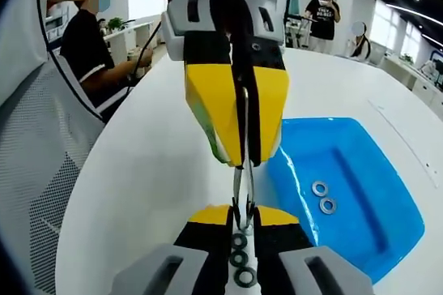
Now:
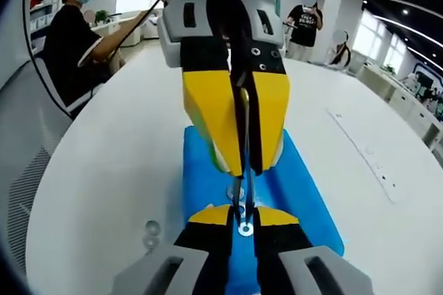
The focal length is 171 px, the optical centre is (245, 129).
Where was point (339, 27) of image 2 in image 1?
[356, 18]
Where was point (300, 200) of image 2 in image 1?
[380, 188]
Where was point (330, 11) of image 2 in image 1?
[345, 3]
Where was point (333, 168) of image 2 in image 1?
[389, 157]
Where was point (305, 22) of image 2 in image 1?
[323, 15]
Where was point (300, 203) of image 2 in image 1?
[380, 192]
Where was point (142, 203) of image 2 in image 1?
hidden
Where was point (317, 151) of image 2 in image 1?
hidden
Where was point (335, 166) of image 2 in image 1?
[390, 156]
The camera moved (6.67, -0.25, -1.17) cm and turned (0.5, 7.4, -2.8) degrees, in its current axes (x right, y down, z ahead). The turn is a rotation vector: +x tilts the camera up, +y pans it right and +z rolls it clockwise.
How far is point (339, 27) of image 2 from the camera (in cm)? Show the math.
In image 1: (356, 18)
Lens distortion: too large to triangulate
Depth by eye ≈ 289.0 cm
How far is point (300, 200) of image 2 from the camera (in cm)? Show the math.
In image 1: (380, 188)
Lens distortion: too large to triangulate
Depth by eye ≈ 16.4 cm
